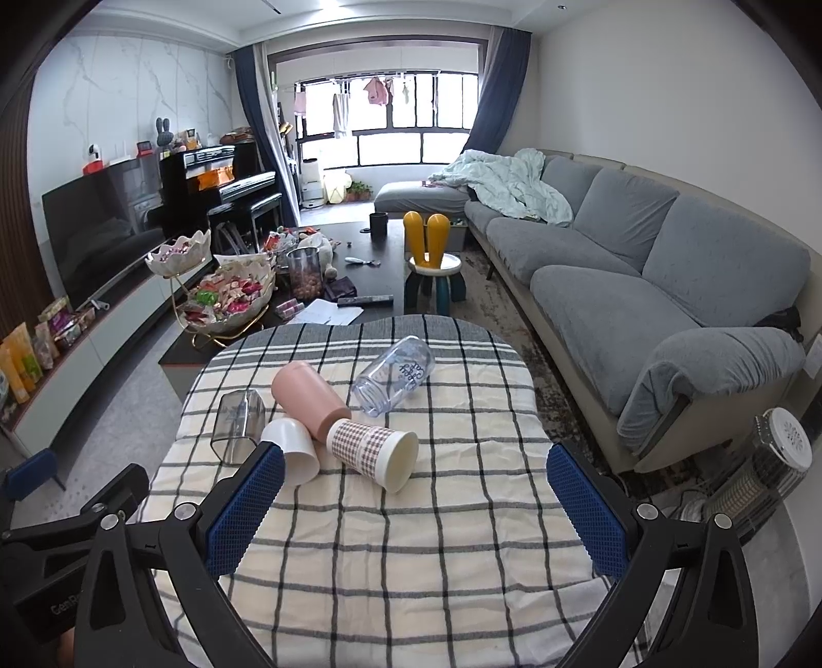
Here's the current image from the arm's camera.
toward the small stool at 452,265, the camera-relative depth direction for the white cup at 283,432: farther
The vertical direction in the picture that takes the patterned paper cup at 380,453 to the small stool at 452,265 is up.
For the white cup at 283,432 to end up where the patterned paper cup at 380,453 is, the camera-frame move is 11 cm right, 1 cm down and 2 cm back.
